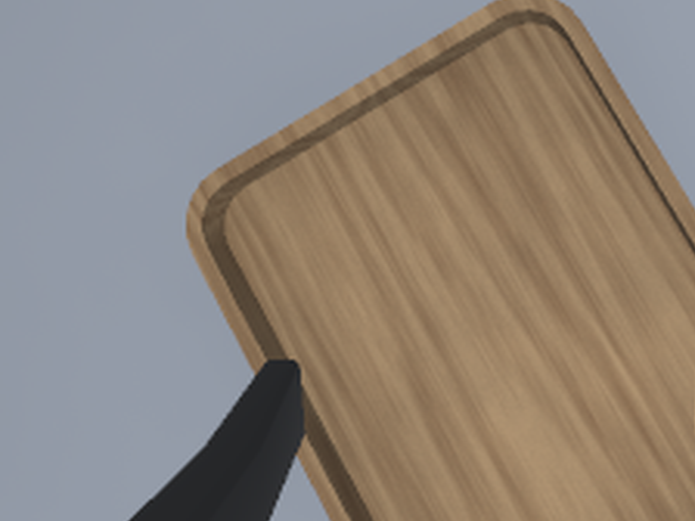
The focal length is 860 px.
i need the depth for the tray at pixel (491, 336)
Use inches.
8 in

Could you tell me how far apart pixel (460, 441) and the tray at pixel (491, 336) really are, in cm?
3 cm

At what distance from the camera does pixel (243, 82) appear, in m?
0.22 m

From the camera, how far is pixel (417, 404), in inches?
8 in

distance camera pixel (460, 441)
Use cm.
21 cm

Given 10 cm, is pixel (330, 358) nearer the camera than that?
no

